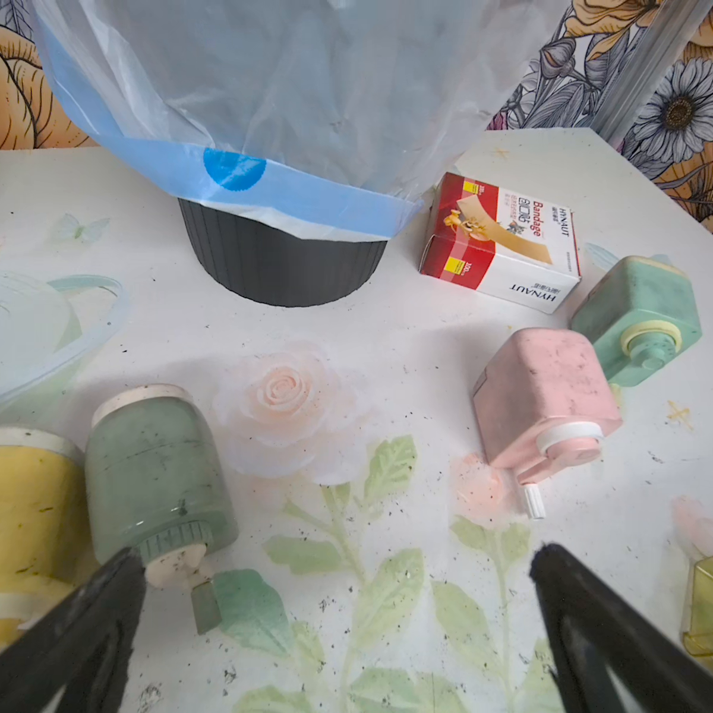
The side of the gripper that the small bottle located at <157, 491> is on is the left.
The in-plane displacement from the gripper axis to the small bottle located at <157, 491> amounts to 78 millimetres left and 37 millimetres down.
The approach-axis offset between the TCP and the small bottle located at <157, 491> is 60 millimetres.
